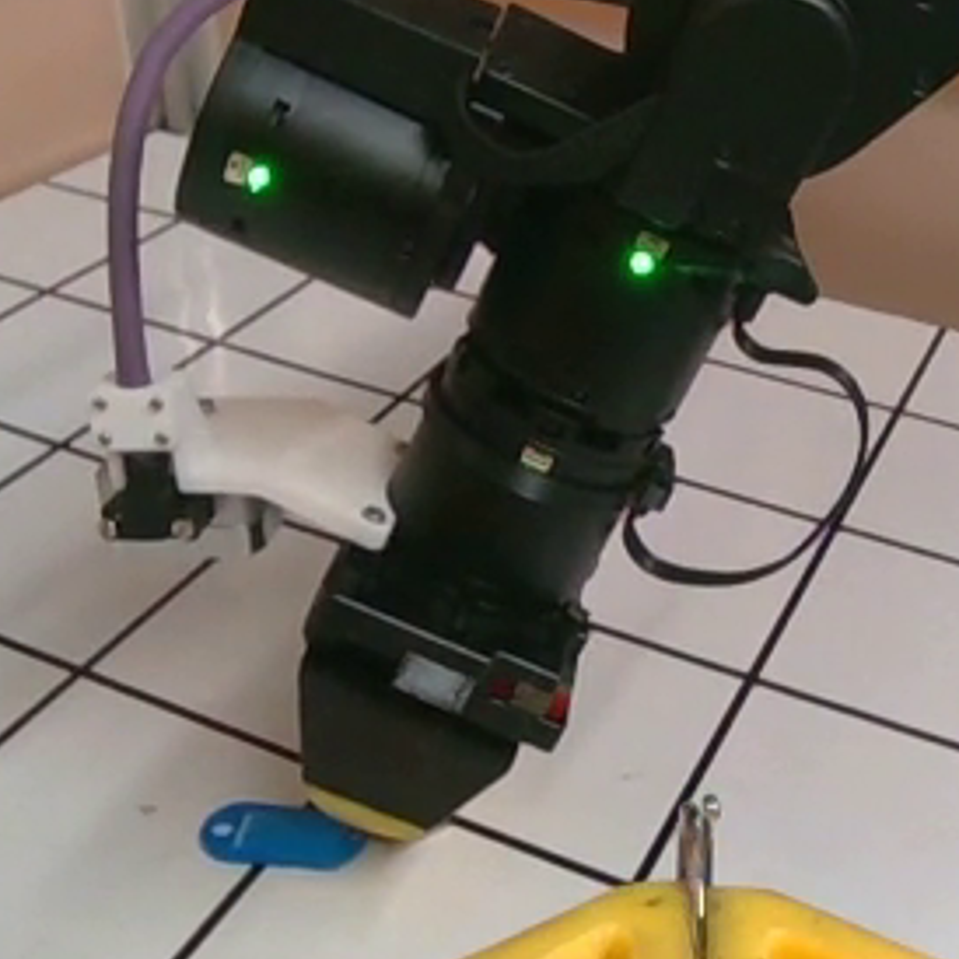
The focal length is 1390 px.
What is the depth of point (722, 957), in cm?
7.9
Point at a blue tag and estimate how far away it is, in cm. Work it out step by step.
Pixel: (260, 834)
Edge pixels: (204, 828), (365, 845)
Apparent size = √((365 − 204)² + (845 − 828)²) = 162 px
Physical size ≈ 4.7 cm
Distance from the camera = focal length × physical size / apparent size = 1390 × 4.7 / 162 = 40.3 cm
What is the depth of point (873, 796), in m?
0.436
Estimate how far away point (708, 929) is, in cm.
8.3
